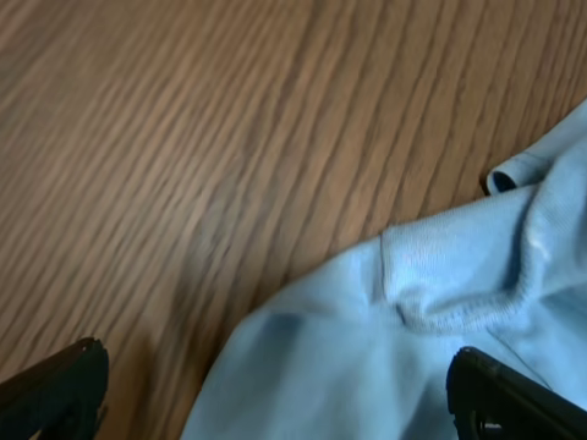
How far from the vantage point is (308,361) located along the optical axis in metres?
0.141

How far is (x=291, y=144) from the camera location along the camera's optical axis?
153 mm

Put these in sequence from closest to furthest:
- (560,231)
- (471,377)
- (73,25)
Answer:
(471,377) → (560,231) → (73,25)

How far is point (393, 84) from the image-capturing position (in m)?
0.162

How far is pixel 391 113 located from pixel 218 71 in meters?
0.070

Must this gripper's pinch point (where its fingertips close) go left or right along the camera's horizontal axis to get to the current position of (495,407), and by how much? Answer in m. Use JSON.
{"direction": "right", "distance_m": 0.043}

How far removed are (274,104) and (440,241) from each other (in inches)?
3.15

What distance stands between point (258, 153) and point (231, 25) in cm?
5.4

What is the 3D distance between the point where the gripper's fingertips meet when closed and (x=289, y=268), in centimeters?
5.3

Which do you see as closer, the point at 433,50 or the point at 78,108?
the point at 78,108

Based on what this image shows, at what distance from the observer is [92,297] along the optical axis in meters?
0.136

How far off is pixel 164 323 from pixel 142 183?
0.167 ft

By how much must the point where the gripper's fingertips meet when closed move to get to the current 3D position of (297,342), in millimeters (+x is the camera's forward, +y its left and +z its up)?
(45, -5, -9)

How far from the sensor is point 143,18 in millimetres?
153

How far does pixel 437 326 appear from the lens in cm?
14.0

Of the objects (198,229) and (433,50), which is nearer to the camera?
(198,229)

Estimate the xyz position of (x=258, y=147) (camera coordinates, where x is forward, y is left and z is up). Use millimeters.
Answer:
(151, 13, 28)

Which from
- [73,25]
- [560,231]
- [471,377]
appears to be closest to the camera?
[471,377]

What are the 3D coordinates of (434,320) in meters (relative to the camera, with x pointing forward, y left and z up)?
(0.139, -0.049, -0.035)

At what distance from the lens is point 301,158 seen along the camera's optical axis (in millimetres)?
153

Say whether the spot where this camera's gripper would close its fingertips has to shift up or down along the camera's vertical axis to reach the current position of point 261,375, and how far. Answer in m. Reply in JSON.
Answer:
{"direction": "down", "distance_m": 0.020}

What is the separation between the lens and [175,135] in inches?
5.83

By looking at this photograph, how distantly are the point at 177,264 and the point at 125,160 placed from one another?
0.142 ft

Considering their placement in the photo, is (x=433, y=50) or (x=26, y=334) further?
(x=433, y=50)

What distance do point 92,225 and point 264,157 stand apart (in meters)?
0.067

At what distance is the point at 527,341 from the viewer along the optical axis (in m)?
0.140

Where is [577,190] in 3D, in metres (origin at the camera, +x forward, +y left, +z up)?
(0.126, -0.089, 0.009)
